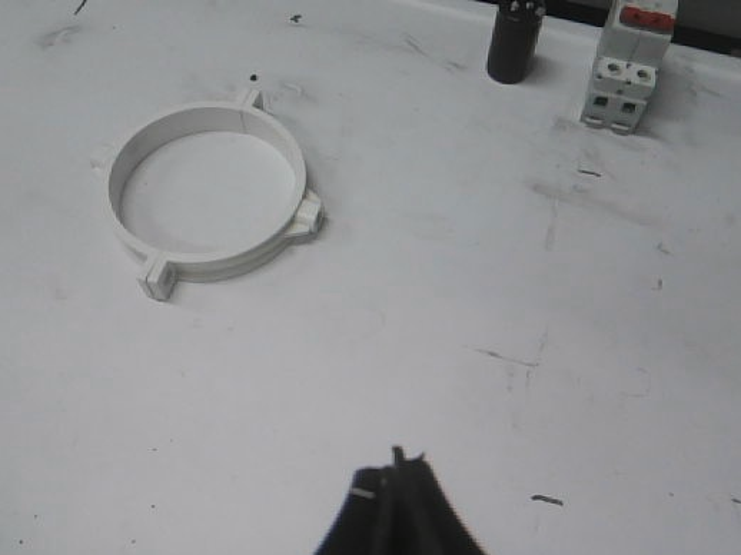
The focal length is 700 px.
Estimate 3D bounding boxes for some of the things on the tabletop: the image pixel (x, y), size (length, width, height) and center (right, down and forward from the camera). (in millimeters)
white plastic ring: [301, 219], [122, 120, 20], [-97, -53, 434] mm

